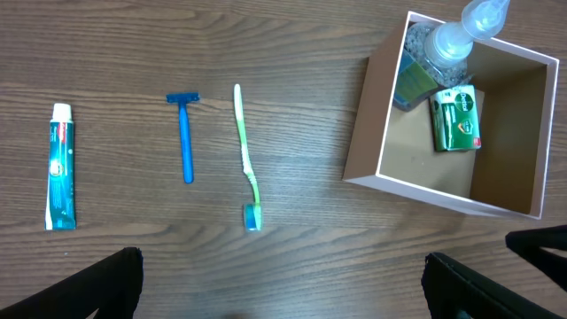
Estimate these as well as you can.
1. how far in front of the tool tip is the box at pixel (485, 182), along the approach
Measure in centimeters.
25.9 centimeters.
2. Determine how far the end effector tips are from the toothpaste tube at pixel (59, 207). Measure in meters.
0.348 meters.
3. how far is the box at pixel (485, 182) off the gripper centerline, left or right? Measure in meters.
Right by 0.267 meters.
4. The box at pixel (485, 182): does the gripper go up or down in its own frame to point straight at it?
Down.
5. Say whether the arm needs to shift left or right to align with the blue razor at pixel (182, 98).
Left.
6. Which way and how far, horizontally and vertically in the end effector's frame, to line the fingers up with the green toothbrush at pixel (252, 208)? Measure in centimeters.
Left by 3.8 centimeters, down by 13.6 centimeters.
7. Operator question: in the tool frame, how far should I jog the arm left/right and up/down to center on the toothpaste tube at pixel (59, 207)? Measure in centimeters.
Left by 25.8 centimeters, down by 12.1 centimeters.
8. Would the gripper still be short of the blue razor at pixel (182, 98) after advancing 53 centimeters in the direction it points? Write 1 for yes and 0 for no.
0
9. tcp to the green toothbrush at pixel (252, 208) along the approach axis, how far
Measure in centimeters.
22.0 centimeters.
